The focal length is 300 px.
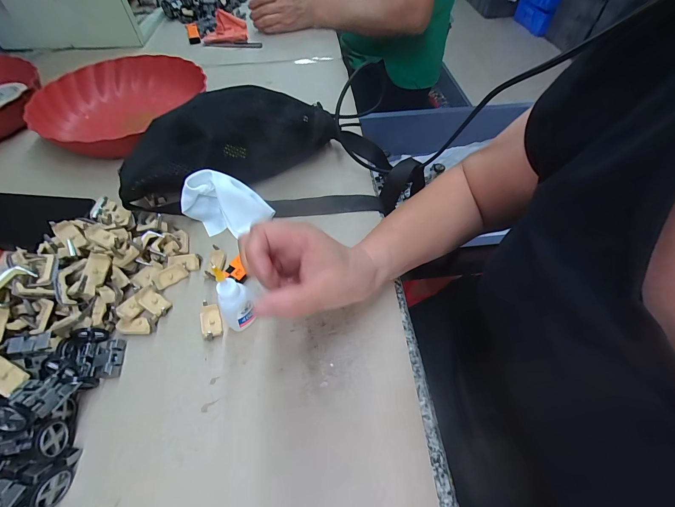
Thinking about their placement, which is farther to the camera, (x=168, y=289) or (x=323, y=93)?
(x=323, y=93)

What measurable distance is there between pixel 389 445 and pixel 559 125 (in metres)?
0.26

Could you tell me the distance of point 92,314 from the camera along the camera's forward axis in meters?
0.28

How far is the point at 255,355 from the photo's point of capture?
0.28m

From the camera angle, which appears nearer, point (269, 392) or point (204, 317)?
point (269, 392)

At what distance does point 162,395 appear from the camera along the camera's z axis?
10.22 inches

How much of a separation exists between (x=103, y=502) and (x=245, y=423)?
4.19 inches

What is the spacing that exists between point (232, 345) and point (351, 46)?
34.56 inches

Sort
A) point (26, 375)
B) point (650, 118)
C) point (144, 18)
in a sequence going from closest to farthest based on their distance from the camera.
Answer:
point (650, 118), point (26, 375), point (144, 18)

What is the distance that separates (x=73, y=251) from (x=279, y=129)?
25.4 cm

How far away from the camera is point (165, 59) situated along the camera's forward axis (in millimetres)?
522

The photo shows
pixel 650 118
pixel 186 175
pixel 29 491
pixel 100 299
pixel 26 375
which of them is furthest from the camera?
pixel 186 175

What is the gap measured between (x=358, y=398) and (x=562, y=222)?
197 mm

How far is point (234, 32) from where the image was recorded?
2.251ft

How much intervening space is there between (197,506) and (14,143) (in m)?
0.57

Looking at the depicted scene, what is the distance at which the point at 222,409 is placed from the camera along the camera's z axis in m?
0.25

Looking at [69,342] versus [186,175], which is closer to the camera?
[69,342]

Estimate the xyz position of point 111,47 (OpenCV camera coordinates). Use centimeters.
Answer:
(-51.3, -46.7, 69.3)

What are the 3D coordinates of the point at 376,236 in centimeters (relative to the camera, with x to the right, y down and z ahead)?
(3.8, -1.7, 29.6)

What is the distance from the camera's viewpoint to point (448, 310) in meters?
0.36

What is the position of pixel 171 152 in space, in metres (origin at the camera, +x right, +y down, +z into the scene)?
(-0.184, -0.112, 0.339)

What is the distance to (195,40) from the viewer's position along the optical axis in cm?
67.9

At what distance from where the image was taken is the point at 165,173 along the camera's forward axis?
1.062 feet
